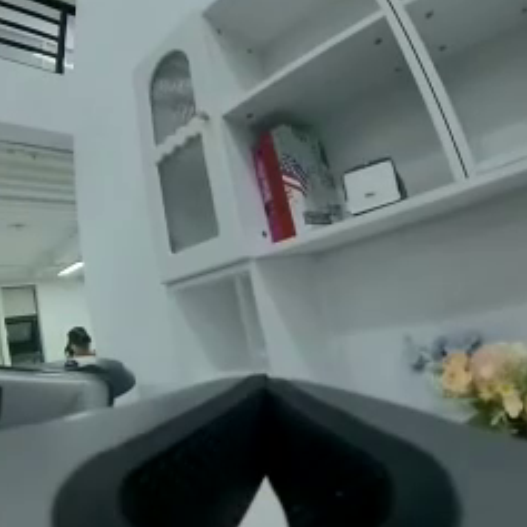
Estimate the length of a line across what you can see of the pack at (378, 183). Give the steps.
Physical size ≈ 9.6 cm
Edge pixels: (342, 196), (399, 177)
Size in the image = √((399 − 342)² + (196 − 177)²) = 60 px
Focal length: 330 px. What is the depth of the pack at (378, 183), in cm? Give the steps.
Depth = focal length × physical size / size in the image = 330 × 9.6 / 60 = 52.8 cm
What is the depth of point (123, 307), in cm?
138.8
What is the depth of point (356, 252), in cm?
79.2
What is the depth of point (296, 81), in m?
0.649
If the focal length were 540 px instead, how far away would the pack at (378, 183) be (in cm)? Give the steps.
Depth = focal length × physical size / size in the image = 540 × 9.6 / 60 = 86.4 cm
